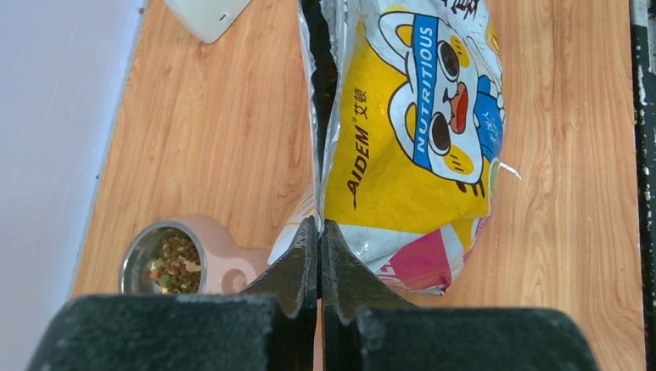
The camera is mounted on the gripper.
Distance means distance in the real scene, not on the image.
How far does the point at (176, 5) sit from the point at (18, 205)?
Around 14.1 inches
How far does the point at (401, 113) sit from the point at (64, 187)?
Around 22.9 inches
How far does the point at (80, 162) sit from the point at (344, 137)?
Around 22.9 inches
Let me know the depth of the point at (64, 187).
Around 22.1 inches
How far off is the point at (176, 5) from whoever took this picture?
Around 20.1 inches
